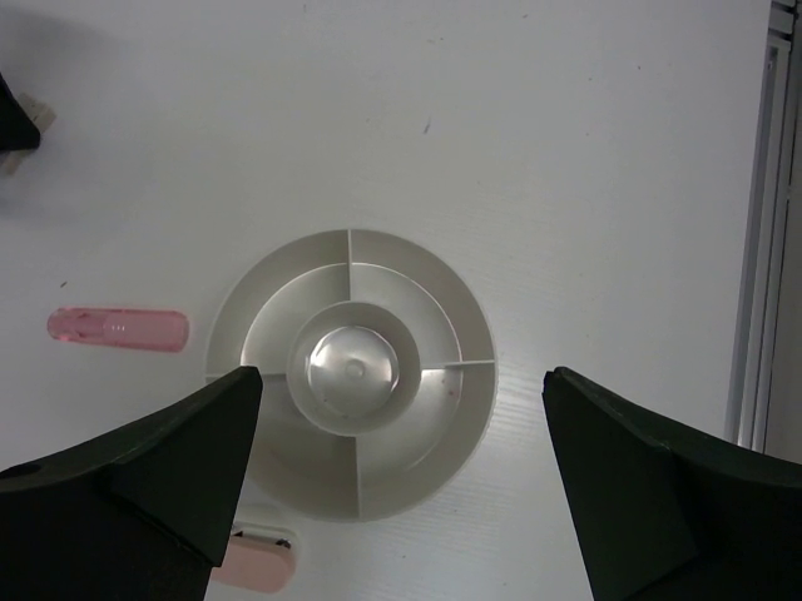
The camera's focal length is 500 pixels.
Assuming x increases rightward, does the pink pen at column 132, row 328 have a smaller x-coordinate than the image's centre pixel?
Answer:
Yes
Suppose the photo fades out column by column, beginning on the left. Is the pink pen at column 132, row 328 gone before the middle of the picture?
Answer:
Yes
